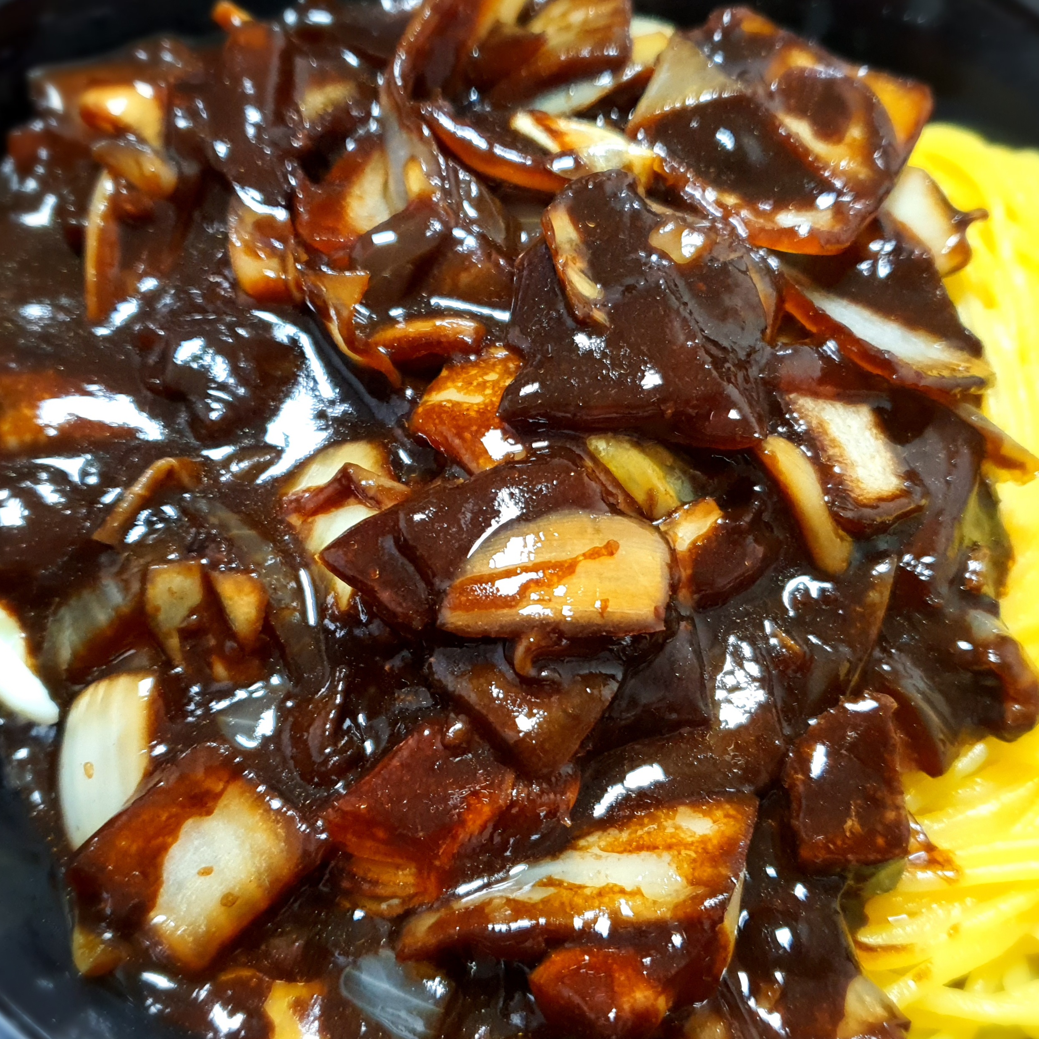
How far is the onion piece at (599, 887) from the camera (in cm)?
11.7
